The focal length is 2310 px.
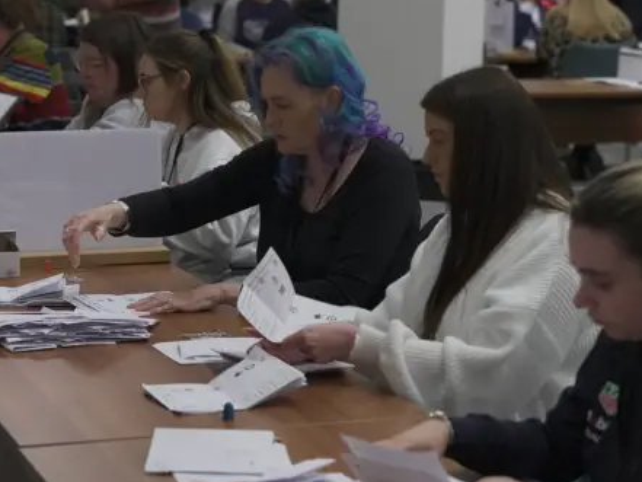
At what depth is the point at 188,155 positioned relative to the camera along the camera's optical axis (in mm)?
6654

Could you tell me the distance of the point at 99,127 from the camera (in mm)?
7365

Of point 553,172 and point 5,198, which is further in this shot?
point 5,198

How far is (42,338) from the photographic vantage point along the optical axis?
179 inches

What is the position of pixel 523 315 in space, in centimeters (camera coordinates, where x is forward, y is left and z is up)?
(402, -35, -13)

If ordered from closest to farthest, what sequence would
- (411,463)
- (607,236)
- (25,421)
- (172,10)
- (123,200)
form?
1. (411,463)
2. (607,236)
3. (25,421)
4. (123,200)
5. (172,10)

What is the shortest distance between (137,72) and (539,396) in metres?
3.62

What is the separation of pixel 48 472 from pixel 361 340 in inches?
39.1

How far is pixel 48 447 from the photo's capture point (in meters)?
3.53

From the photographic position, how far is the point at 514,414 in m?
4.13

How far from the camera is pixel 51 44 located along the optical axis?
40.9 ft

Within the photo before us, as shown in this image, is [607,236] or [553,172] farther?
[553,172]

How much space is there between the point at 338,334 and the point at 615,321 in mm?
1214

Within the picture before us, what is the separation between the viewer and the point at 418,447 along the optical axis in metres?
3.29

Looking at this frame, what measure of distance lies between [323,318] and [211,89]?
7.28 feet

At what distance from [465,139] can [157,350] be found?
30.3 inches

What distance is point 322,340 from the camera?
4200 millimetres

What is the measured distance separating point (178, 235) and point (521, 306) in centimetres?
240

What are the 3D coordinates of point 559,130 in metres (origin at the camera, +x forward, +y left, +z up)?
(13.95, -1.44, 0.67)

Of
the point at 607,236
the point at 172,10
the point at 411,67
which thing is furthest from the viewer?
the point at 411,67

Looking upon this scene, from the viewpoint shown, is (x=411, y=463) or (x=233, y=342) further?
(x=233, y=342)

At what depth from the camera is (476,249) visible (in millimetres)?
4243

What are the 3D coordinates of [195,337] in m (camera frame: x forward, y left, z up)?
(4.71, 0.26, -0.20)
